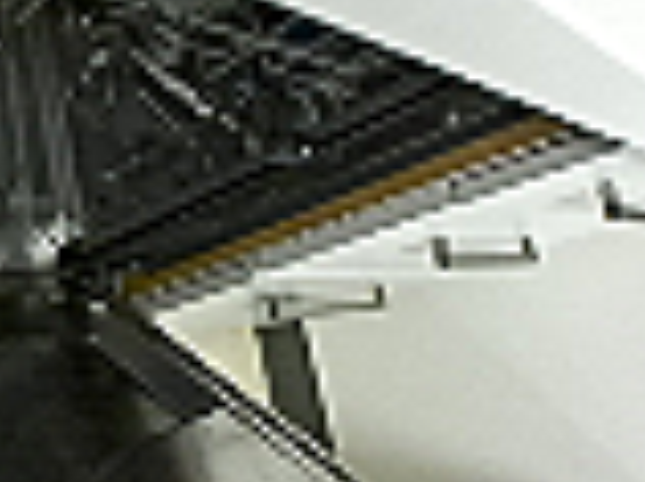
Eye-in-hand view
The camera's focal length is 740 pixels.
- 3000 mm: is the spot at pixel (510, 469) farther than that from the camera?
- no
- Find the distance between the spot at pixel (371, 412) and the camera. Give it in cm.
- ~128.6 cm
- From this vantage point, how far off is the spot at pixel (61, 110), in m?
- ~0.900 m
